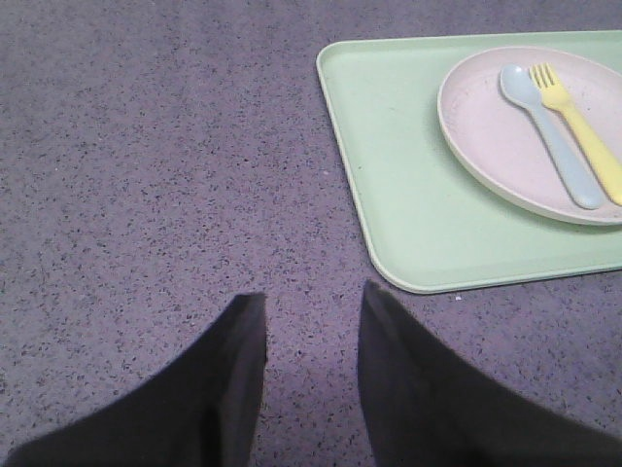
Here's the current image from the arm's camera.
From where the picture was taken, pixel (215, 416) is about 7 centimeters away.
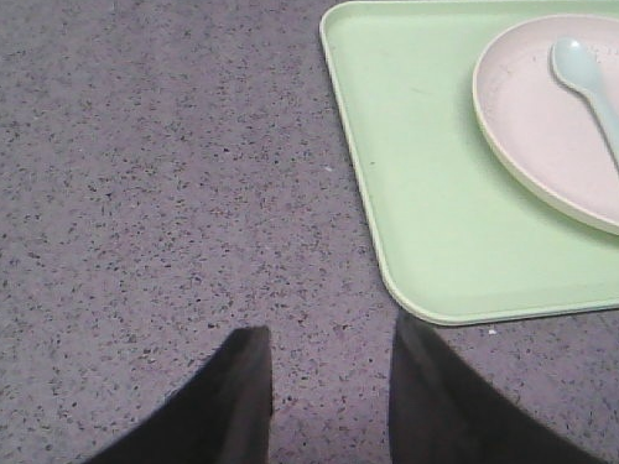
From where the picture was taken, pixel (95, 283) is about 31 centimeters away.
